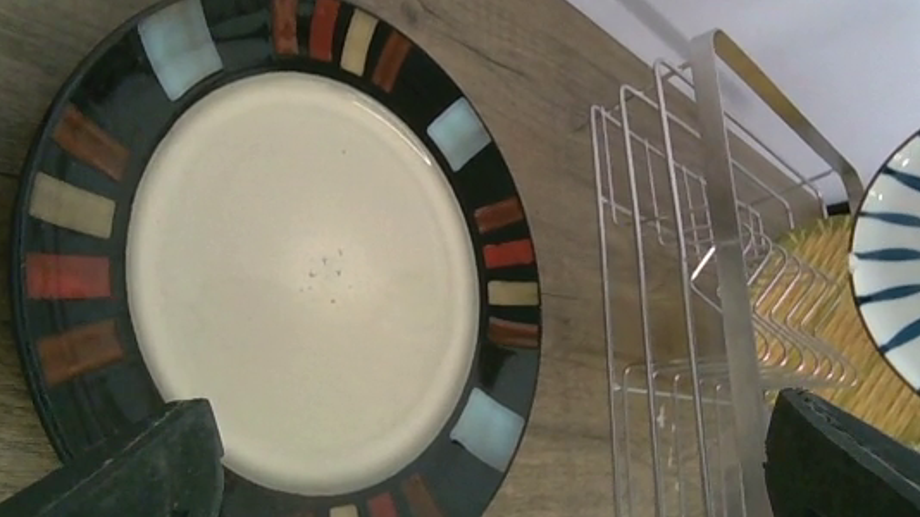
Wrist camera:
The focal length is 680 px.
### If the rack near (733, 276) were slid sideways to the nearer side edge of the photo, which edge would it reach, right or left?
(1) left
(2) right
2

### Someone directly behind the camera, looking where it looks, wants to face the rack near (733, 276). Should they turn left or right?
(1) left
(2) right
2

